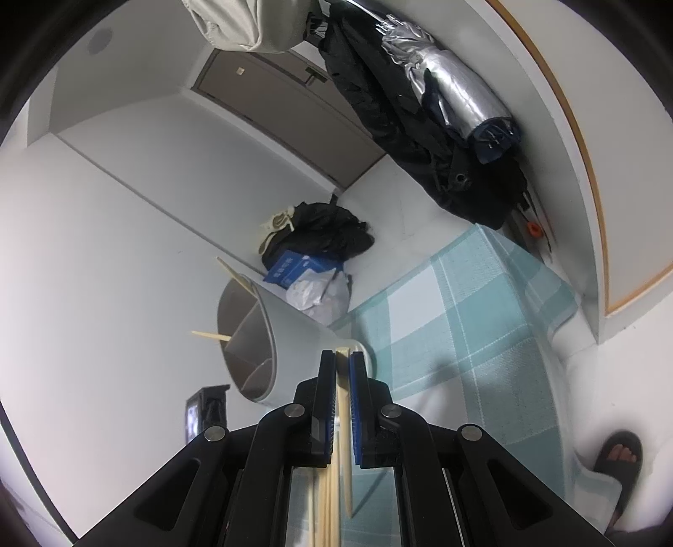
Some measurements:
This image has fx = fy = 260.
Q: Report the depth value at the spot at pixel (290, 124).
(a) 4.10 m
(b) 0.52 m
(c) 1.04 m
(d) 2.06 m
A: (d)
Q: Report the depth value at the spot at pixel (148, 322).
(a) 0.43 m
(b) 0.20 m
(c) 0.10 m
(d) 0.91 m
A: (d)
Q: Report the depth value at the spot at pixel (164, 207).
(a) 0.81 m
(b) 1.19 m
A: (b)
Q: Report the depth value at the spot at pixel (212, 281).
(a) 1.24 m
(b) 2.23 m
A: (a)
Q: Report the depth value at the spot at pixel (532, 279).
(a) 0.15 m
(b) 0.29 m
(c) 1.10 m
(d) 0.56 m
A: (b)
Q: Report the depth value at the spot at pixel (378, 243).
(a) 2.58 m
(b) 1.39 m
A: (b)
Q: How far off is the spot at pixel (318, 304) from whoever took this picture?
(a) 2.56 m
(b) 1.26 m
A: (b)
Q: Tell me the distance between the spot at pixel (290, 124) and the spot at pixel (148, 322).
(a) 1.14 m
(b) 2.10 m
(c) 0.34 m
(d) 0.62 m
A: (b)
